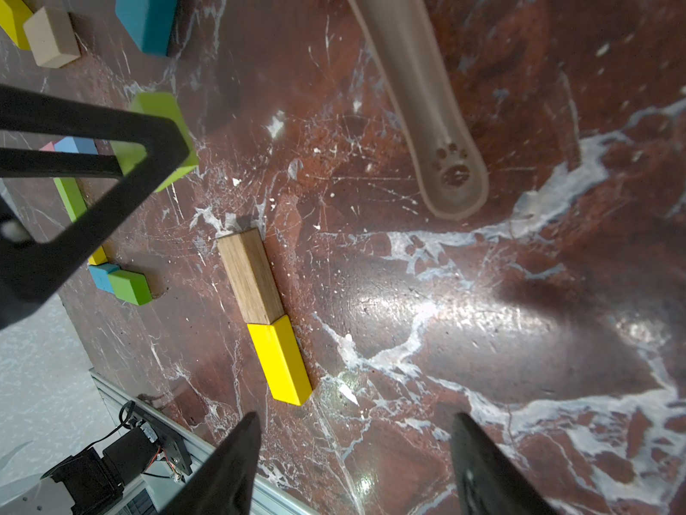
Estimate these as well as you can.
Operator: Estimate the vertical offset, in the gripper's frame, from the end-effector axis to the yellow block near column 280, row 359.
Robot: It's 0.060 m down.
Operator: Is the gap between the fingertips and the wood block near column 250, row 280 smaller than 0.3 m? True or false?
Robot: true
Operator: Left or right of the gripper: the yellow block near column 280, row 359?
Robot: Going by the photo, left.
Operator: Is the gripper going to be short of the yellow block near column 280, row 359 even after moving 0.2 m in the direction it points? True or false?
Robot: false
